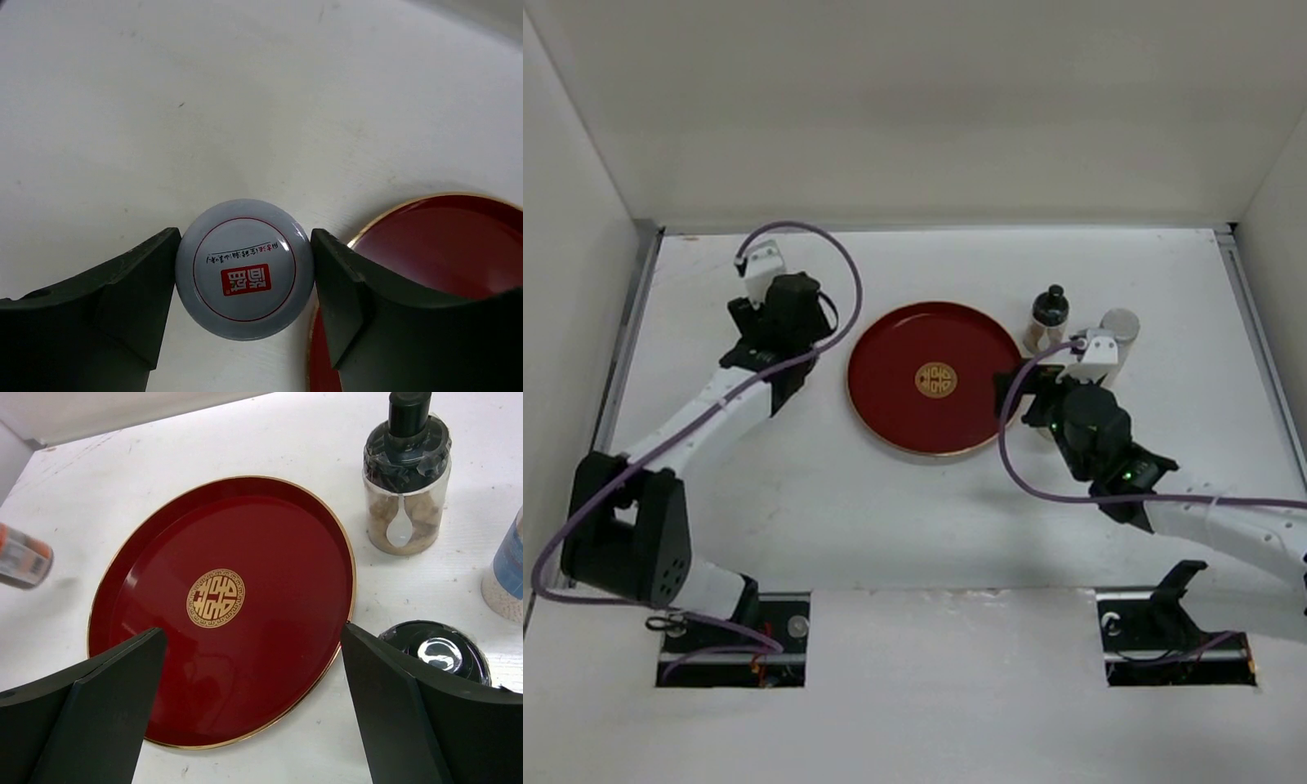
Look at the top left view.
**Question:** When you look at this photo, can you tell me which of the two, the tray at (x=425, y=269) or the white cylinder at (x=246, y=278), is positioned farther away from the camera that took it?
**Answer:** The tray

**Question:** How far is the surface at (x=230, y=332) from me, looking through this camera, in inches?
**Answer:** Roughly 5.2 inches

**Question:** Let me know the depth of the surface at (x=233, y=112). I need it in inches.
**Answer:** Roughly 12.4 inches

